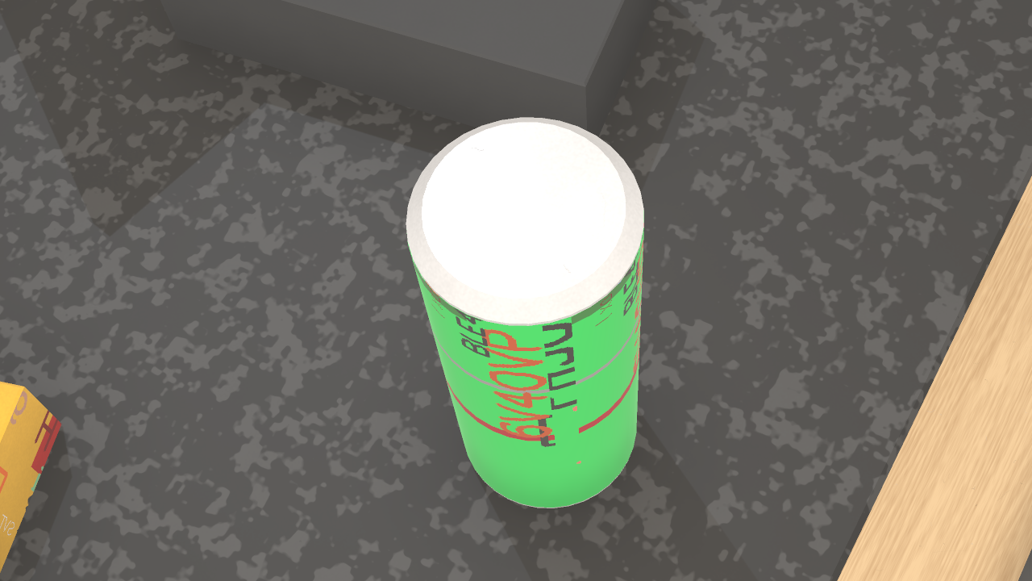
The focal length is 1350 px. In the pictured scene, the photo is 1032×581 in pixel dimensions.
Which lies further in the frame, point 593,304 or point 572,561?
point 572,561

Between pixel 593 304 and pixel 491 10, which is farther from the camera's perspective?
pixel 491 10

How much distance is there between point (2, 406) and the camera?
395 mm

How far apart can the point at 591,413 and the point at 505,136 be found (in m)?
0.079

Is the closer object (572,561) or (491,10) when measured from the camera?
(572,561)

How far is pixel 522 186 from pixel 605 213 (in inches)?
0.77

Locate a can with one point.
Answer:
(534, 303)

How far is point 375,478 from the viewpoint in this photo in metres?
0.411

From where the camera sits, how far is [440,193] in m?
0.299

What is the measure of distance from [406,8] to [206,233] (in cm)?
10.2

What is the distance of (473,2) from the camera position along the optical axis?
0.437 metres

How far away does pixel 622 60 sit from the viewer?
459 mm

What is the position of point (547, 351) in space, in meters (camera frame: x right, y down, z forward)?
(0.007, 0.014, 0.301)

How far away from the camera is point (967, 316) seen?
3.983ft

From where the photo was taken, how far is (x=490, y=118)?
458mm

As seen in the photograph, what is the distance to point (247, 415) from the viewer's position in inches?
16.68

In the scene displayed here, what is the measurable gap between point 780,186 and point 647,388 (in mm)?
86

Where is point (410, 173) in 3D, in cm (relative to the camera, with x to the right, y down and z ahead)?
(-3.6, -4.0, 46.1)
